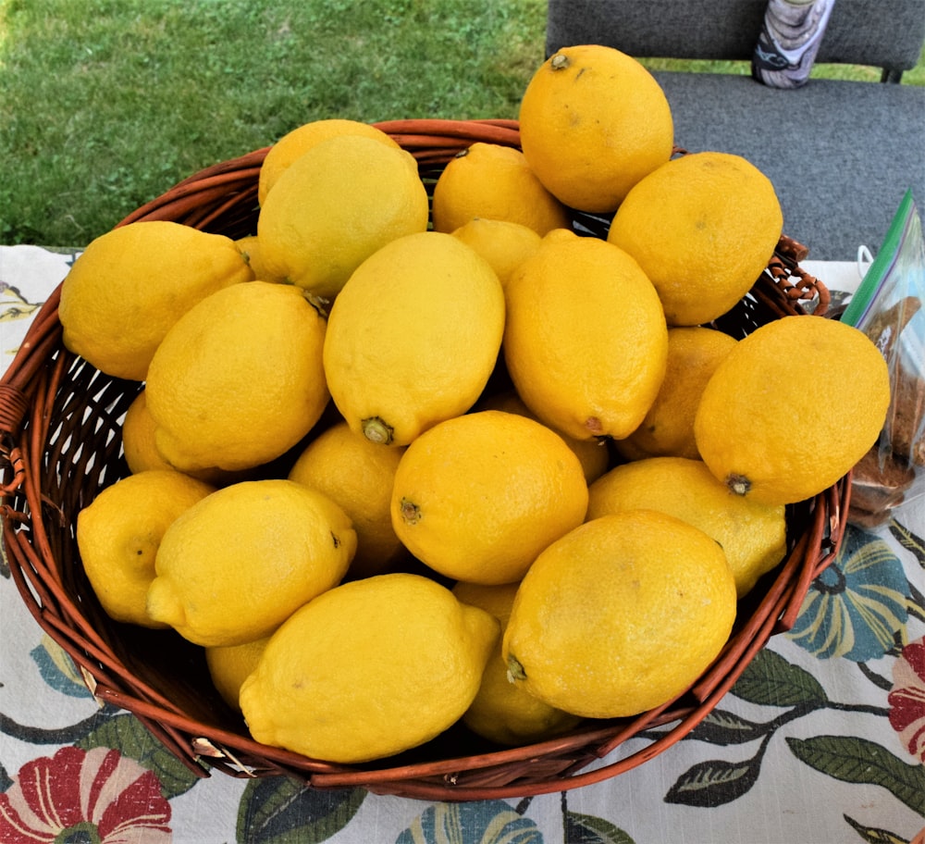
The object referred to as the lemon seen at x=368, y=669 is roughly 4 inches long.
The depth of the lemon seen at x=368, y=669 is 15 inches.
